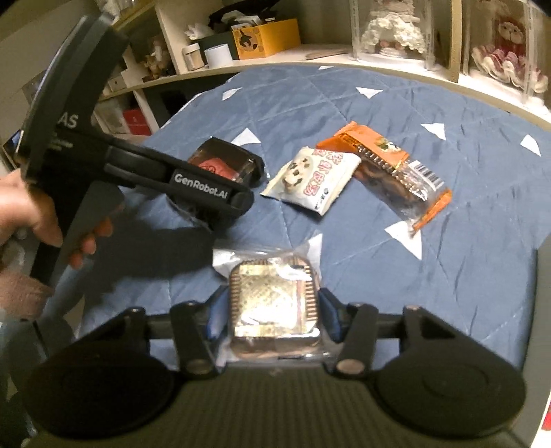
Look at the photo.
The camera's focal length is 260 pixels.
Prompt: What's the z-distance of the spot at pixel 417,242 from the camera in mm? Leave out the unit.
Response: 176

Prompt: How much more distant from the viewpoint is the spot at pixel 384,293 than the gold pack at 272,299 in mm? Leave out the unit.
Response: 37

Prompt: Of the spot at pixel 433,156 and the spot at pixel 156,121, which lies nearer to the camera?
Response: spot at pixel 433,156

